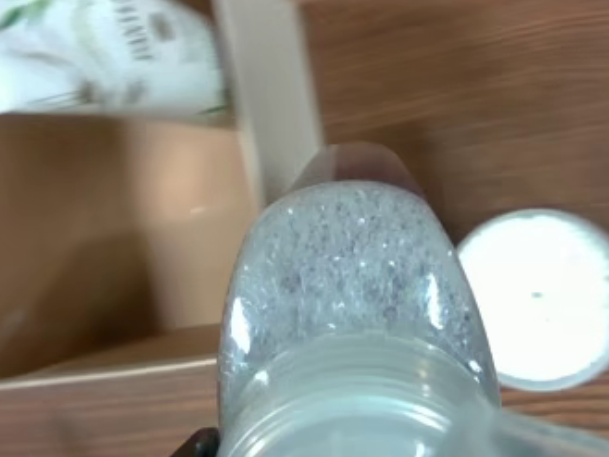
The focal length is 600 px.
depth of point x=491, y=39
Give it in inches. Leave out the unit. 12.8
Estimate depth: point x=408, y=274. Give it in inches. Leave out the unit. 3.5
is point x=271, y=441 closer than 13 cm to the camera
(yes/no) Yes.
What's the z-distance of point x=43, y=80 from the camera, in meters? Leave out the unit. 0.191
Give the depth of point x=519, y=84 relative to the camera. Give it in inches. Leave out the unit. 12.6
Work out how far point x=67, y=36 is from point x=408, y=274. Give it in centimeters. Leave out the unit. 15.6
